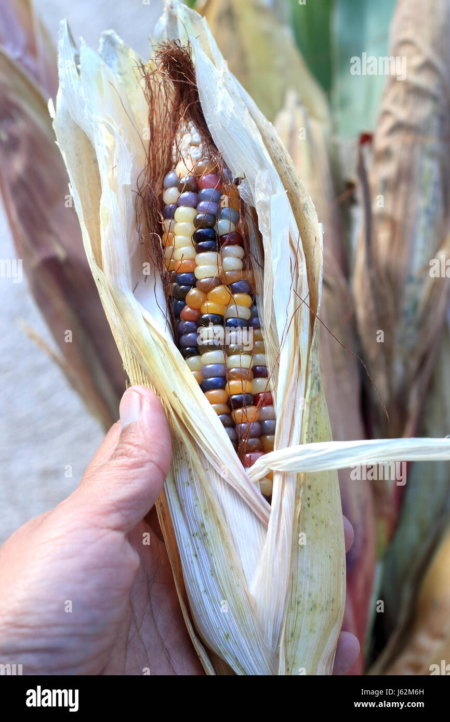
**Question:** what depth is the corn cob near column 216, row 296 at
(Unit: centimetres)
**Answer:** Looks like 20.1 cm.

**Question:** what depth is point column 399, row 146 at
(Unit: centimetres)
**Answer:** Looks like 28.7 cm.

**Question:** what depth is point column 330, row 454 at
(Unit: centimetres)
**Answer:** Looks like 18.3 cm.

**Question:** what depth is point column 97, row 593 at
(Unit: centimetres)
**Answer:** Looks like 18.0 cm.

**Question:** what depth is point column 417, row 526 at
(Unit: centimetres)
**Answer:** Looks like 30.0 cm.

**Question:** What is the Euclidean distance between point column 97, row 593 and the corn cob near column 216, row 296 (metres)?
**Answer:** Approximately 0.110 m.

